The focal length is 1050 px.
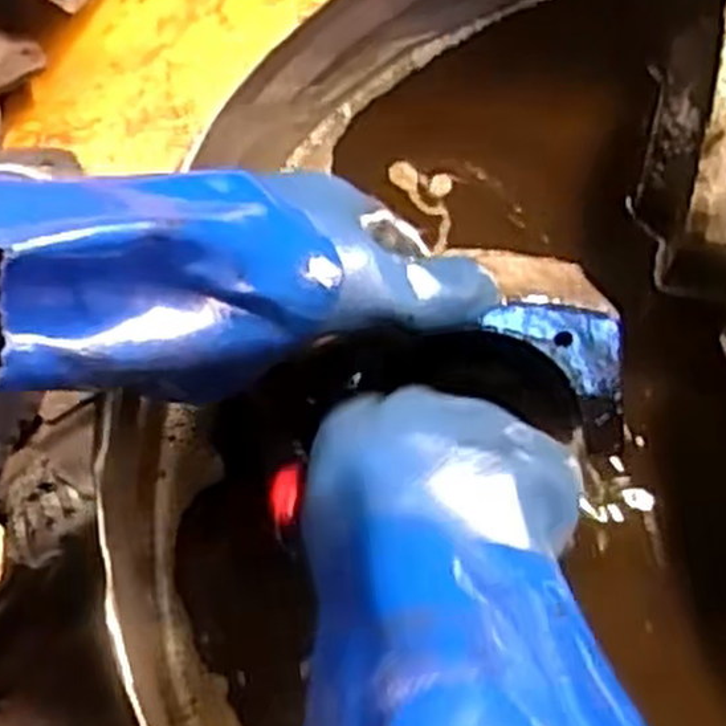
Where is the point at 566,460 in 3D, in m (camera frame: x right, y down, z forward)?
(0.078, 0.038, 0.400)

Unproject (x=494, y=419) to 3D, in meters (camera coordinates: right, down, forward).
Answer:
(0.050, 0.022, 0.393)

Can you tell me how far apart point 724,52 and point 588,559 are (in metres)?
0.239

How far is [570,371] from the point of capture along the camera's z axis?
466 mm

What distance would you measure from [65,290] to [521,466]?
0.169m

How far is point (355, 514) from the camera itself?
351 millimetres

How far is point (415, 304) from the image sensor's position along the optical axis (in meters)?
0.402

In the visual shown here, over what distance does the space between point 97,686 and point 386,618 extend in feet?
1.716

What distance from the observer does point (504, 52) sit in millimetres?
602

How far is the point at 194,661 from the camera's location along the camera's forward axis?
1.495 ft

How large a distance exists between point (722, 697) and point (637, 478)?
0.104 meters

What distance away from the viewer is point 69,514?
73.1 cm

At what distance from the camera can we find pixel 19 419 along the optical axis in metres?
0.662

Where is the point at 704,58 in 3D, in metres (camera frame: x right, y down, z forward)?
(0.161, -0.141, 0.510)

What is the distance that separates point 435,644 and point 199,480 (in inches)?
8.81

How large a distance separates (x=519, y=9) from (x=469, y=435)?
0.308 meters

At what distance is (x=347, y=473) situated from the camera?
1.197 feet

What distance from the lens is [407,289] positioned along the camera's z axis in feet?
1.322
